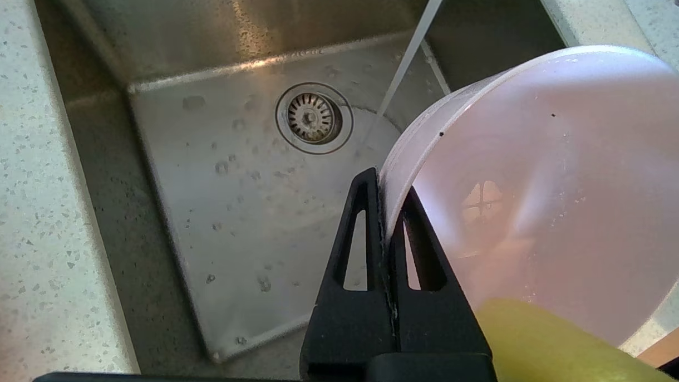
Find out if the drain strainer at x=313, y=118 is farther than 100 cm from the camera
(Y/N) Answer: N
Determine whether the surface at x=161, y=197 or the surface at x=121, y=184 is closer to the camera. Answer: surface at x=121, y=184
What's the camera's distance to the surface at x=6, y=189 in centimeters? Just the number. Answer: 23.1
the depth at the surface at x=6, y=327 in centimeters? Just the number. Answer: 21.0
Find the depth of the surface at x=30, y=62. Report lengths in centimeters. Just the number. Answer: 25.8
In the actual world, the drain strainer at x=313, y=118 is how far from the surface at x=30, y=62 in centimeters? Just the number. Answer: 33.6
